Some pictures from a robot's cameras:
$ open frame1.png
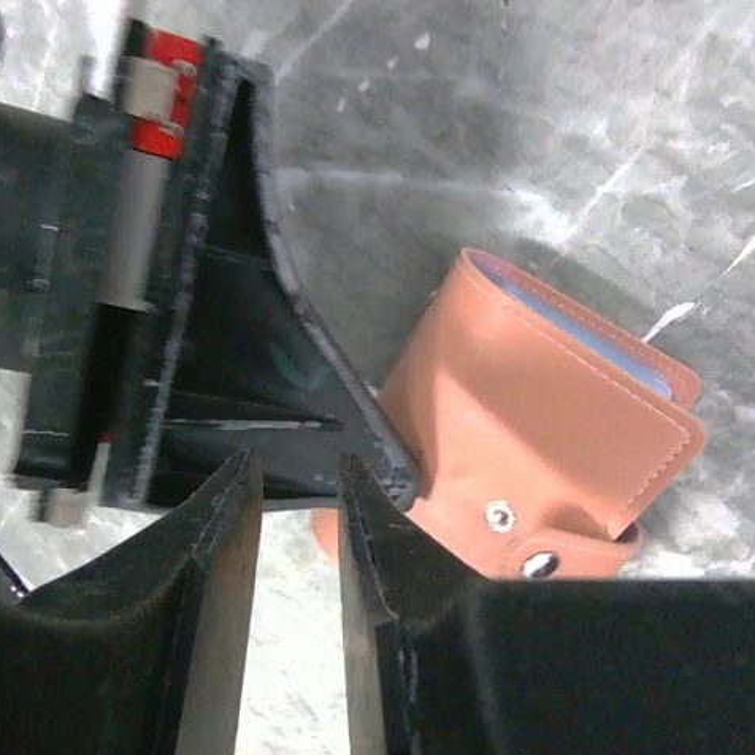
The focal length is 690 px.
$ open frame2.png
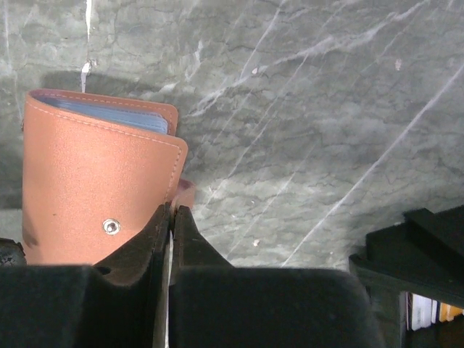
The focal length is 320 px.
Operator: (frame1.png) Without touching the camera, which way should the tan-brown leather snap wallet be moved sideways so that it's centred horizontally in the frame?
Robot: left
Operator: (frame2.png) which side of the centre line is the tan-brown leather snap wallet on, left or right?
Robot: left
